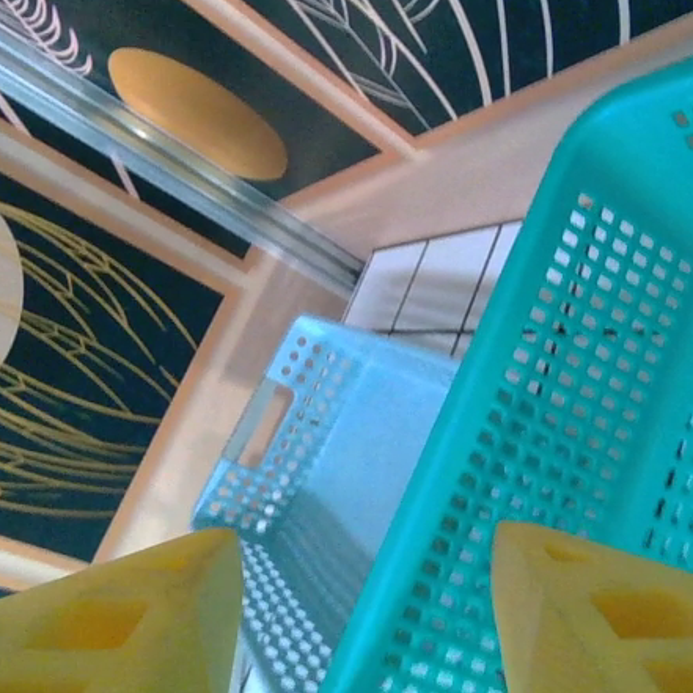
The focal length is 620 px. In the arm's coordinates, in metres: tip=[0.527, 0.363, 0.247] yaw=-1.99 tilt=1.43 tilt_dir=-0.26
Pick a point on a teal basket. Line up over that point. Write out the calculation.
Teal basket: pixel (659, 362)
Spot straight below the gripper: right of the picture
Offset right in the picture ≈ 0.003 m
Offset up in the picture ≈ 0.182 m
Picture right, in the arm's axes = (cos(yaw), sin(yaw)) = (cos(-1.99), sin(-1.99)) = (-0.407, -0.913)
Picture up, in the arm's axes = (-sin(yaw), cos(yaw)) = (0.913, -0.407)
Move = offset right × picture right + offset up × picture up = 0.003 × (-0.407, -0.913) + 0.182 × (0.913, -0.407) = (0.165, -0.077) m
New position = tip + move = (0.527, 0.363) + (0.165, -0.077) = (0.692, 0.286) m
Length of the move = √(0.165² + (-0.077)²) = 0.182 m
Lined up to begin with (within 0.02 m)? 0.182 ≥ 0.02, so no
